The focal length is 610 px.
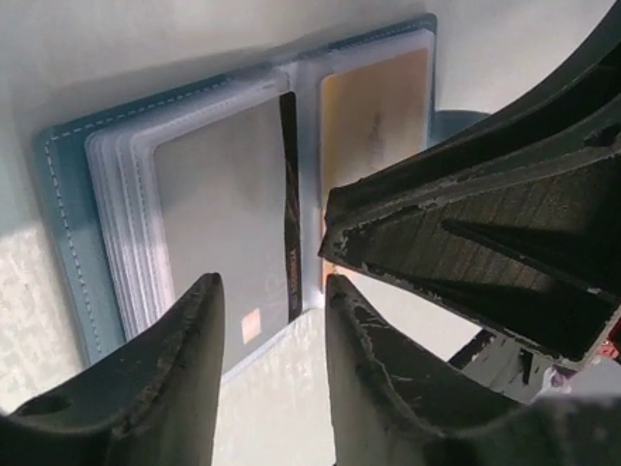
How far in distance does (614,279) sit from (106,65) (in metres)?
0.145

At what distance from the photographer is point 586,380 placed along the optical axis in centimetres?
55.2

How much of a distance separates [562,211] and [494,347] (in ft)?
0.844

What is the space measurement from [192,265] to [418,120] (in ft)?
0.348

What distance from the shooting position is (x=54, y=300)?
161 millimetres

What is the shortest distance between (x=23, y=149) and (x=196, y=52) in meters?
0.053

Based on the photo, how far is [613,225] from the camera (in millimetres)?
170

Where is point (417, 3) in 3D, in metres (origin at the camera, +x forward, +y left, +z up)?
(0.223, -0.039, 0.085)

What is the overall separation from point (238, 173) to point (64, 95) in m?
0.054

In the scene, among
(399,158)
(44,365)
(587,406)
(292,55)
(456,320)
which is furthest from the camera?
(456,320)

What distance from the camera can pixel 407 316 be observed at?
310 mm

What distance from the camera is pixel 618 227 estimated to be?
169 mm

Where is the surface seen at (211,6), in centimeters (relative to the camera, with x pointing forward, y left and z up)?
(16.2, 2.7, 6.2)

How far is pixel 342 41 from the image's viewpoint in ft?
0.665

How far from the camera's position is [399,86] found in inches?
8.46

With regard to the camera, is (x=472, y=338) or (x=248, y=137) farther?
(x=472, y=338)

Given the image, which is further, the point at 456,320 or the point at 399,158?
the point at 456,320

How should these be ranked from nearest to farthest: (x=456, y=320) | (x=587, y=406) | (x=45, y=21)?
(x=587, y=406) → (x=45, y=21) → (x=456, y=320)

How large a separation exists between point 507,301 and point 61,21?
142 mm

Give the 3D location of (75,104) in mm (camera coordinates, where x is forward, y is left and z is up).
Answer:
(145, 58, 32)

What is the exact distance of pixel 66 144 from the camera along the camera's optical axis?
14.7 centimetres

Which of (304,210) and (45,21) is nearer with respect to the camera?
(45,21)

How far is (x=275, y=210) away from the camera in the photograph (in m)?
0.192
